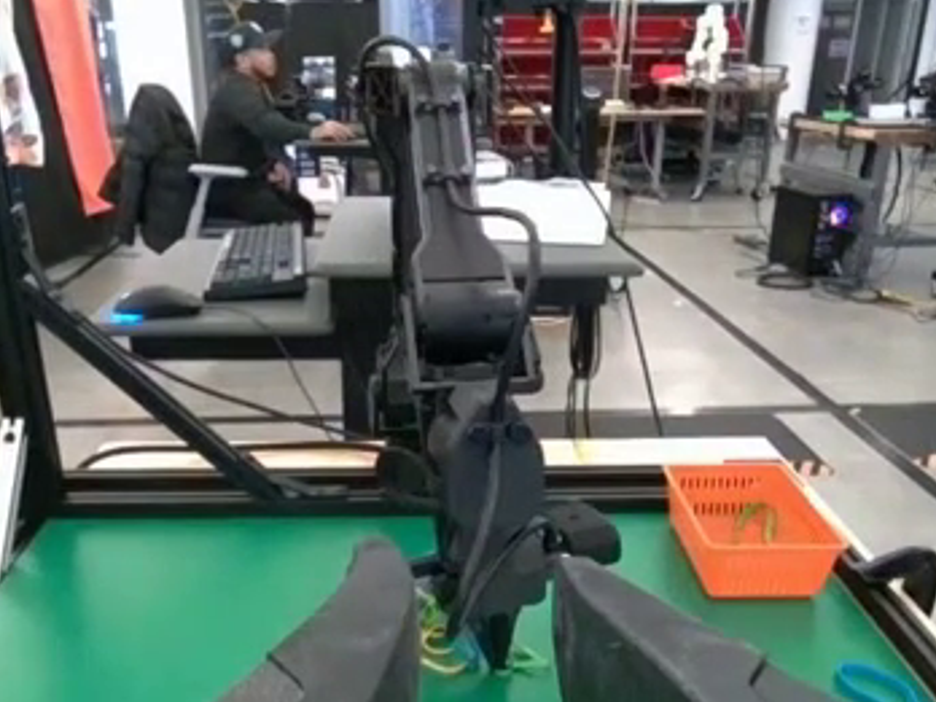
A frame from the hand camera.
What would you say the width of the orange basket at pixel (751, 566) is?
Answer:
0.127 m.
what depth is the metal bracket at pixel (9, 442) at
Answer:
0.782 m.
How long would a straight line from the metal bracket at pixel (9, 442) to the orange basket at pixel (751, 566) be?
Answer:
0.643 m.
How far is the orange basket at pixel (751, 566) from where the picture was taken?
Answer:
0.691 m.
